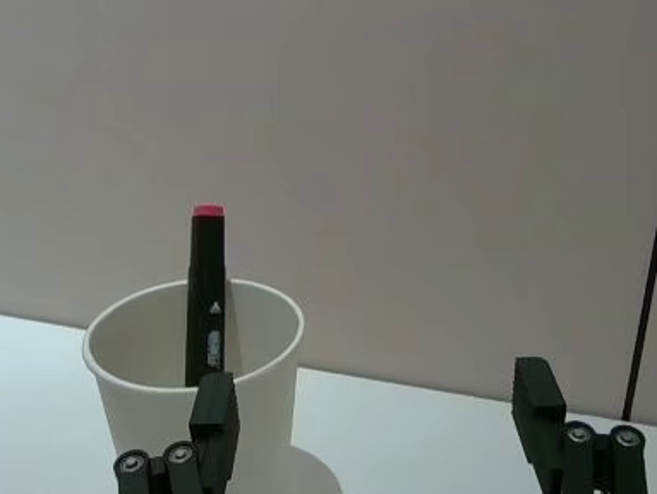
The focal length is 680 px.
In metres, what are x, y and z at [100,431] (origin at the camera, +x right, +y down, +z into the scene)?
(-0.136, 0.109, 0.419)

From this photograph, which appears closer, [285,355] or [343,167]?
[285,355]

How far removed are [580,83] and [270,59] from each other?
17.0cm

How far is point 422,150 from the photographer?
0.376 metres

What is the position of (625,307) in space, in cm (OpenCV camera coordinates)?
(17.0, 3.5, 38.2)

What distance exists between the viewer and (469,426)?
16.52 inches

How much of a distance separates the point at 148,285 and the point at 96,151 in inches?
4.00

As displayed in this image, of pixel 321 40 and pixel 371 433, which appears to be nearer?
pixel 321 40

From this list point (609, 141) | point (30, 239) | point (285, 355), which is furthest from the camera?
point (30, 239)

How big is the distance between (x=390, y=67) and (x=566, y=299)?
0.554 ft

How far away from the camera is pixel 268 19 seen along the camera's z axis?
1.206ft

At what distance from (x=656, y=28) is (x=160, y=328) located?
0.905ft

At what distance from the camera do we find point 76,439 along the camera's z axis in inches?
16.23

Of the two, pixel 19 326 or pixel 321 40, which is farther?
pixel 19 326

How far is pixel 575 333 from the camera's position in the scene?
15.76 inches

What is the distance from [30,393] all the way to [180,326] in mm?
178

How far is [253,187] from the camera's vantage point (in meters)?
0.423

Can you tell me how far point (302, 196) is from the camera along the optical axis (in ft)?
1.362

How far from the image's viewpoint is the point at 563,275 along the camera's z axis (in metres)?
0.385

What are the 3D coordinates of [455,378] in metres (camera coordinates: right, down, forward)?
(0.082, 0.084, 0.442)

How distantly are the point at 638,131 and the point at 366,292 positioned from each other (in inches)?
7.42

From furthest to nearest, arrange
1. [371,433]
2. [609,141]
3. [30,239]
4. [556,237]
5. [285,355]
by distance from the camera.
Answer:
[30,239] → [371,433] → [556,237] → [609,141] → [285,355]

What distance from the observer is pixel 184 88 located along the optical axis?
1.329ft
